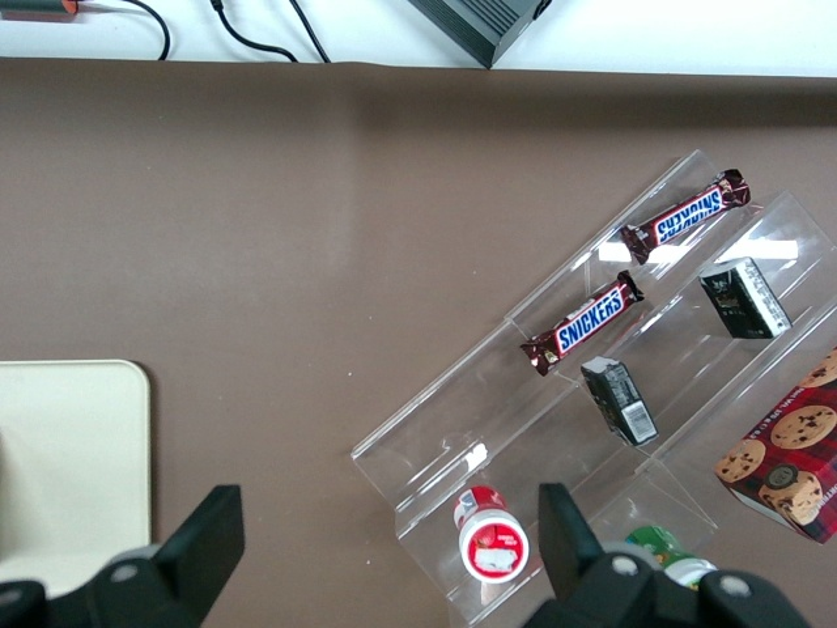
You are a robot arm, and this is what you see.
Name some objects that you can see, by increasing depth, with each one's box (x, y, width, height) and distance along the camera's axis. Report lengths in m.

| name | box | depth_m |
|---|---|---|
| white red-labeled bottle | [454, 485, 76, 99] | 0.389 |
| small black box | [581, 357, 77, 89] | 0.444 |
| chocolate candy bar | [700, 258, 91, 81] | 0.452 |
| chocolate candy bar | [521, 271, 124, 104] | 0.523 |
| chocolate candy bar | [620, 169, 131, 95] | 0.566 |
| clear plastic organizer tray | [353, 152, 481, 473] | 0.595 |

